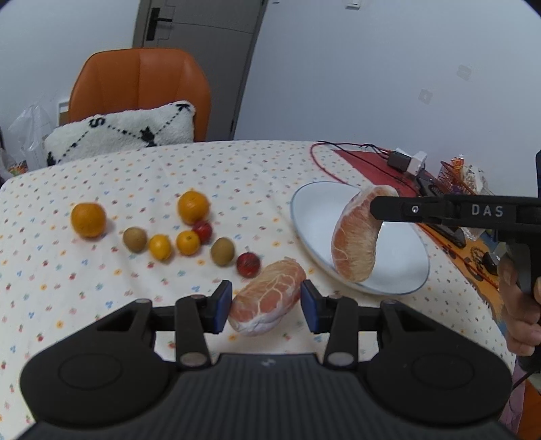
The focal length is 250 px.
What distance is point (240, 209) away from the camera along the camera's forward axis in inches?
13.30

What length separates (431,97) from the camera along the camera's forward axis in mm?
717

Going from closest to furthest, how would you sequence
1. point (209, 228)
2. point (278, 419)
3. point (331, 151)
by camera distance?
1. point (278, 419)
2. point (209, 228)
3. point (331, 151)

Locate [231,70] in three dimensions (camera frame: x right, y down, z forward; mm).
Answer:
(-274, -1176, 1628)

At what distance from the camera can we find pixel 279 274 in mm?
156

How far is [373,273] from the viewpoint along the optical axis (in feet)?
0.981

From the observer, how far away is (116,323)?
0.075m

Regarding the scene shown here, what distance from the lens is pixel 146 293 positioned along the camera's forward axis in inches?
8.22

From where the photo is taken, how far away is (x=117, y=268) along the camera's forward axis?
217 mm

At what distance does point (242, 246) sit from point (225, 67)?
5.896ft

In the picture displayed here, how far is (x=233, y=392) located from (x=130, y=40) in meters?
1.824

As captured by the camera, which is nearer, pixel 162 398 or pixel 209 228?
pixel 162 398

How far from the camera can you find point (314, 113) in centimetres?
125.1

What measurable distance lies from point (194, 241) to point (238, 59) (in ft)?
6.075

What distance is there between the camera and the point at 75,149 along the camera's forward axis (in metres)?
0.488

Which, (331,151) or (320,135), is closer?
(331,151)

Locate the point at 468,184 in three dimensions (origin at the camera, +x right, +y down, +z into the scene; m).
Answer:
(0.604, -0.123, 0.567)

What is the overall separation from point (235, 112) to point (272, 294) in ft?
6.684

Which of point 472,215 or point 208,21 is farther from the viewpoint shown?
point 208,21

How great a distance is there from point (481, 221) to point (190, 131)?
0.790 m

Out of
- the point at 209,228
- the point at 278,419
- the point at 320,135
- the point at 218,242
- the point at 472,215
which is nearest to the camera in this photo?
the point at 278,419

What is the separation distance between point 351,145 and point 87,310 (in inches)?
29.70

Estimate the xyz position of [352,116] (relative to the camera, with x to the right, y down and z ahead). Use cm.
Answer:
(39.9, -51.5, 106.1)
